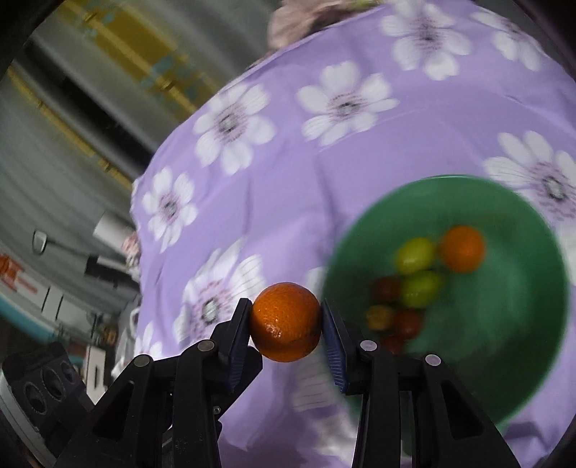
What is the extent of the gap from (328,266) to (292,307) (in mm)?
89

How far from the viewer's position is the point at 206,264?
1.365ft

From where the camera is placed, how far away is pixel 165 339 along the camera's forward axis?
40.3 centimetres

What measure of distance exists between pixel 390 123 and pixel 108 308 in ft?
8.808

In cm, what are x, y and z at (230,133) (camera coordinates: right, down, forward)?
(-14.6, -29.4, 50.9)

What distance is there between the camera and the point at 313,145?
0.441 m

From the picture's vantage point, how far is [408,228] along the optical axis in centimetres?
19.8

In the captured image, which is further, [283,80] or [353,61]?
[283,80]

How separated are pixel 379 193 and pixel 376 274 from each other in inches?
5.00

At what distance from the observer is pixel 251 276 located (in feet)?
1.080

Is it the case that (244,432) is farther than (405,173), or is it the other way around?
(405,173)

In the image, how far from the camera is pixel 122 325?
5.604ft

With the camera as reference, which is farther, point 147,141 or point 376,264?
point 147,141

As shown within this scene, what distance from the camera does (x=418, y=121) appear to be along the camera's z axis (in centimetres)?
30.4

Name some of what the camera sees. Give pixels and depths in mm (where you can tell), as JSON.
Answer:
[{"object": "purple flower cloth", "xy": [288, 173], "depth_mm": 433}, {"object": "green bowl", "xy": [522, 342]}, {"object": "orange", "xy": [285, 321], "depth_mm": 99}]

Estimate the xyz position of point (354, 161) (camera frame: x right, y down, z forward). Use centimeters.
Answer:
(11.3, -14.3, 34.0)

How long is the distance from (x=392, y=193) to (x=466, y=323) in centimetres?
14.1

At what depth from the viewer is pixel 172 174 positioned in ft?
1.928
